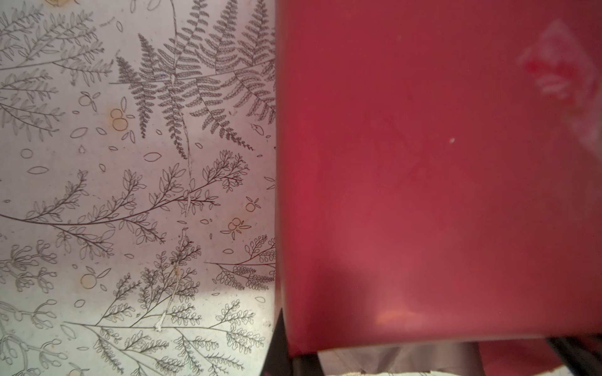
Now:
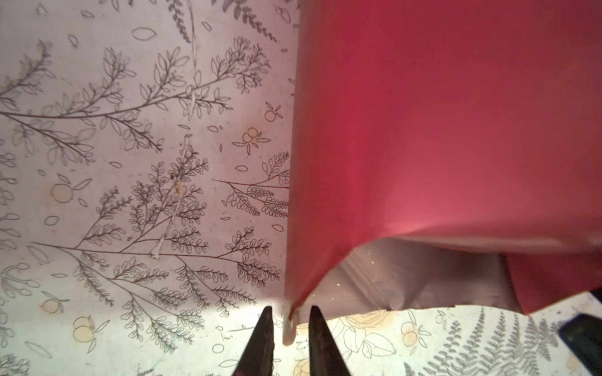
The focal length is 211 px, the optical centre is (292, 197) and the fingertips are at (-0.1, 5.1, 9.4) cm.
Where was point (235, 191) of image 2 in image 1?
[223, 270]
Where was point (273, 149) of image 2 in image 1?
[254, 233]
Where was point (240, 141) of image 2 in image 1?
[226, 230]
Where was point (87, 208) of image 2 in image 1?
[107, 292]
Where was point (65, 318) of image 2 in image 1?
out of view
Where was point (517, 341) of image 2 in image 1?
out of view
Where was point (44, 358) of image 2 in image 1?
out of view
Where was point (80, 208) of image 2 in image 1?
[101, 292]
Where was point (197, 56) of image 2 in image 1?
[192, 168]
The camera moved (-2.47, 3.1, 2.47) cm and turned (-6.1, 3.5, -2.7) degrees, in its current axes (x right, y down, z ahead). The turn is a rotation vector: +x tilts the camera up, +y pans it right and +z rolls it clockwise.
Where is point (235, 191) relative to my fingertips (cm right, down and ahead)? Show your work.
Match in image 1: (223, 270)
Lens distortion: small, but non-square pixels can throw off triangulation
Estimated depth ~ 11.6 cm
Right of the camera = (x - centre x) * depth / focal length = (235 - 292) * 11.6 / 211 = -3.1 cm
Down from the camera = (y - centre y) * depth / focal length = (191 - 197) * 11.6 / 211 = -0.3 cm
From the fingertips = (right, down, depth) - fingertips = (-3.1, -0.3, 11.6) - (-0.1, 5.1, 9.4) = (-3.0, -5.4, 2.2) cm
Between the fingers? no
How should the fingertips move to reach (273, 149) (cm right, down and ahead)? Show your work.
Match in image 1: (254, 233)
Lens distortion: small, but non-square pixels can throw off triangulation
Estimated depth ~ 11.7 cm
Right of the camera ~ -1.1 cm
Down from the camera ~ -2.5 cm
From the fingertips = (right, down, depth) - fingertips = (-1.1, -2.5, 11.7) - (-0.1, 5.1, 9.4) = (-1.0, -7.6, 2.3) cm
Between the fingers? no
